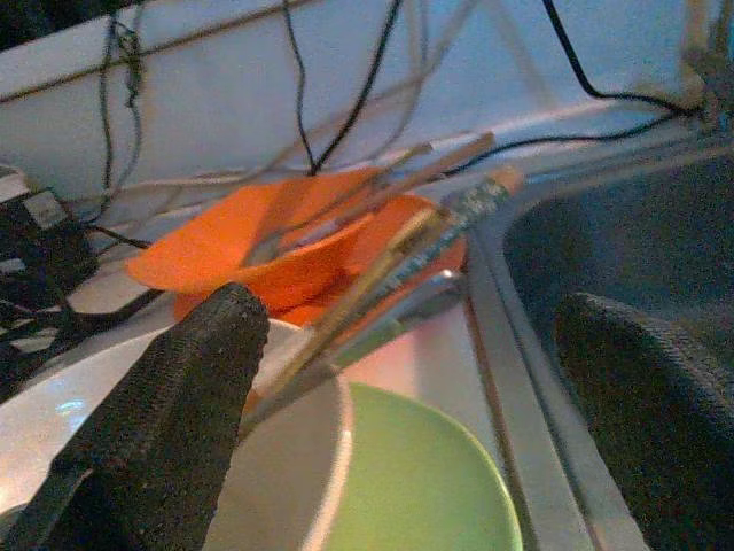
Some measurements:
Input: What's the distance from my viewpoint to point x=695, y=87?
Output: ~0.428 m
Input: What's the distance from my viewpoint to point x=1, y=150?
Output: ~0.519 m
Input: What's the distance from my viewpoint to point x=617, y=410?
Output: ~0.079 m
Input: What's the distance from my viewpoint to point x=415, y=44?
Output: ~0.426 m
